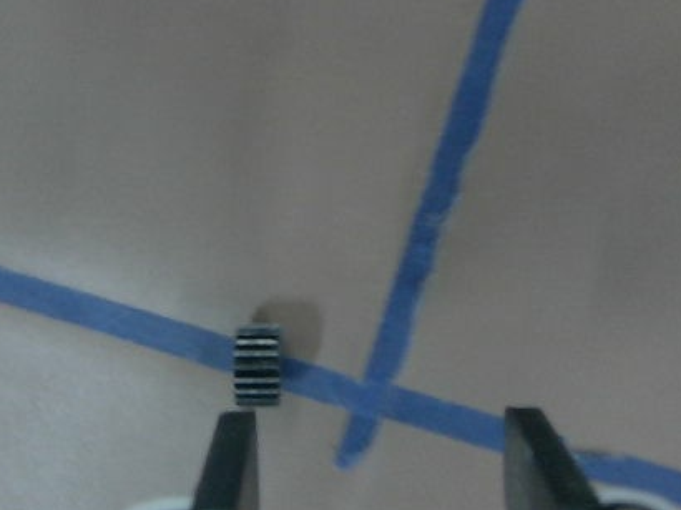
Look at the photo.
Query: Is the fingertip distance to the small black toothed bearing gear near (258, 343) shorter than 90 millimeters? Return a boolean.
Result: true
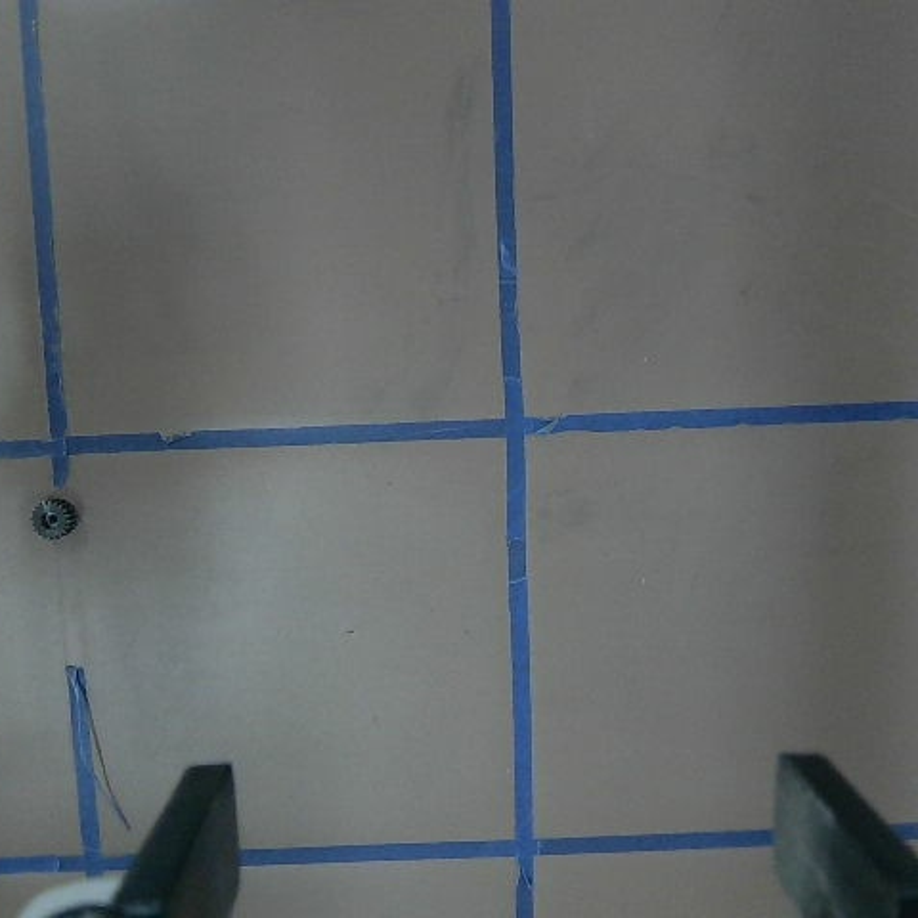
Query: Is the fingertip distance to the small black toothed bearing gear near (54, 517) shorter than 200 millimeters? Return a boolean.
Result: false
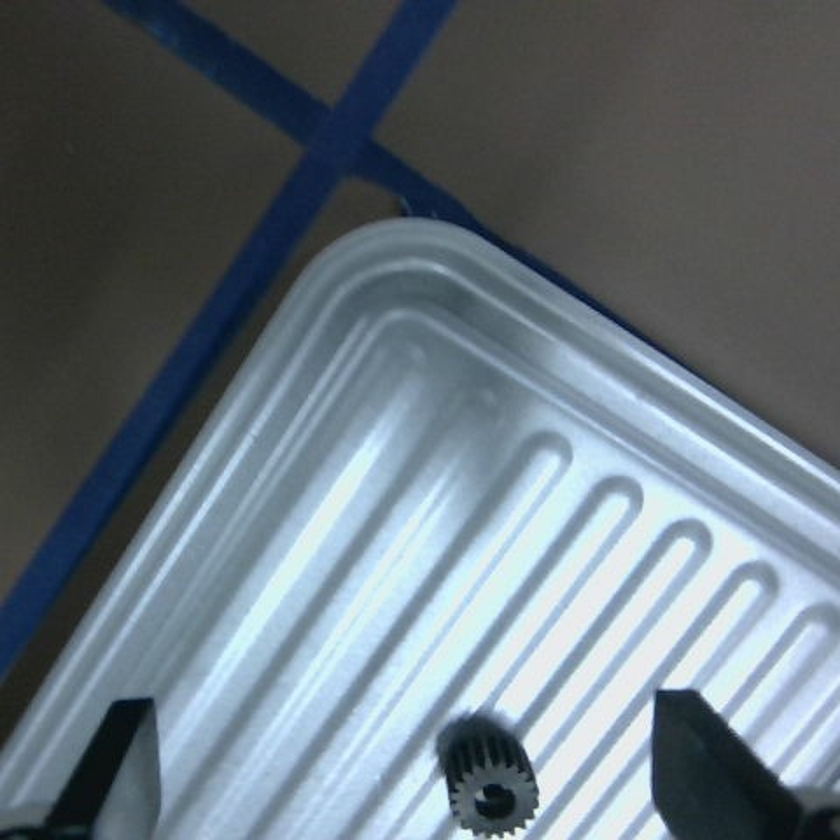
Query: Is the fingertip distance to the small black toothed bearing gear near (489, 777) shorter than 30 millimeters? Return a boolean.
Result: false
